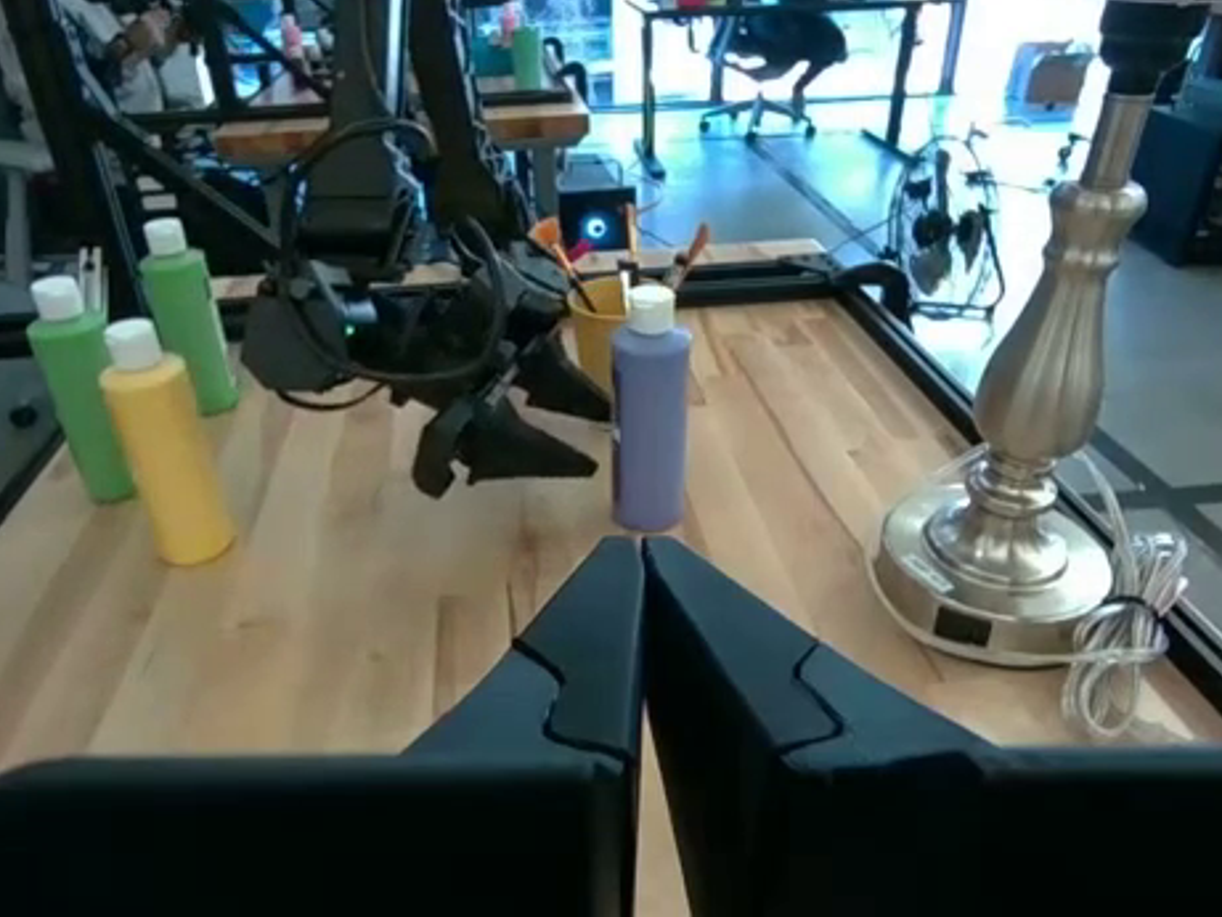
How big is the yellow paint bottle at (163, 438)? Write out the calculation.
Actual size ~ 16.2 cm
Endpoints: (124, 320), (203, 559)
Apparent size = sqrt((203 - 124)**2 + (559 - 320)**2) = 252 px
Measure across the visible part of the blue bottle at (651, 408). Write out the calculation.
Actual size ~ 4.0 cm
Endpoints: (616, 408), (685, 408)
Apparent size = 685 - 616 = 69 px
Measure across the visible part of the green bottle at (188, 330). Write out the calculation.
Actual size ~ 16.2 cm
Endpoints: (160, 218), (209, 413)
Apparent size = sqrt((209 - 160)**2 + (413 - 218)**2) = 201 px
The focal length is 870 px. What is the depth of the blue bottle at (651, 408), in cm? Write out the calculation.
Distance from the camera = focal length * actual size / apparent size = 870 * 4.0 / 69 = 50.4 cm
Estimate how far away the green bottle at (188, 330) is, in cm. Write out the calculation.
Distance from the camera = focal length * actual size / apparent size = 870 * 16.2 / 201 = 70.1 cm
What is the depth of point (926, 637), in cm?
47.9
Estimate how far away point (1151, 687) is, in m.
0.440
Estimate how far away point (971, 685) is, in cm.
45.8
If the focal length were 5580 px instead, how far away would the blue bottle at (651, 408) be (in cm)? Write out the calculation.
Distance from the camera = focal length * actual size / apparent size = 5580 * 4.0 / 69 = 323.5 cm
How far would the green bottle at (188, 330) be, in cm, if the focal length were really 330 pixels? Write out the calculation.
Distance from the camera = focal length * actual size / apparent size = 330 * 16.2 / 201 = 26.6 cm
